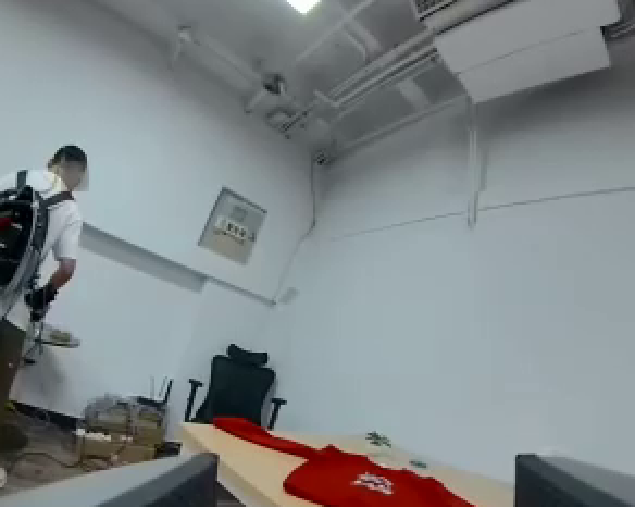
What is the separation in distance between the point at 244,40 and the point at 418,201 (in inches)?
74.80

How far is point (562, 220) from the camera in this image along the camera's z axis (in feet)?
4.378

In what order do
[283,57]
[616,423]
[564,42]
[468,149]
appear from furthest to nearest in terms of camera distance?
[283,57] → [468,149] → [564,42] → [616,423]

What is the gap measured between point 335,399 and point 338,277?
941 millimetres

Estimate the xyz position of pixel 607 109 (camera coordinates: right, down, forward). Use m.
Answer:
(1.538, -0.863, 1.344)

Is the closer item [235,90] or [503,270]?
[503,270]

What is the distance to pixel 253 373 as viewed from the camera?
8.252 feet

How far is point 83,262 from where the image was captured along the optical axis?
7.374 ft

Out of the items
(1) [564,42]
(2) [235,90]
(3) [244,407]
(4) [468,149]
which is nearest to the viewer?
(1) [564,42]

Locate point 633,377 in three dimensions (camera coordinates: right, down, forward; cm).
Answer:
(116.3, 43.1, 82.0)

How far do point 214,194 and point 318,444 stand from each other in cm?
222.4

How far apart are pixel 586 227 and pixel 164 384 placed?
300.5cm

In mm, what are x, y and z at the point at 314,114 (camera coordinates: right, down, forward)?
(-49, -1224, 2850)

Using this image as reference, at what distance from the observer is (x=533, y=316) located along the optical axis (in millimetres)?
1255

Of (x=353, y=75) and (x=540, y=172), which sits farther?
(x=353, y=75)

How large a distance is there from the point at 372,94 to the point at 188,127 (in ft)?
4.920

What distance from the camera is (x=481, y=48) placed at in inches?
61.37

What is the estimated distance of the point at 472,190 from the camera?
1827 millimetres

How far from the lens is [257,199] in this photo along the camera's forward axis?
2978 mm

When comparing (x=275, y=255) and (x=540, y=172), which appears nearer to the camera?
(x=540, y=172)

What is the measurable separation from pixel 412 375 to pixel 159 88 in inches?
111.82

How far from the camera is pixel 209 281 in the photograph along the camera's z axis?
106.29 inches

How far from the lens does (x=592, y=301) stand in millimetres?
1072
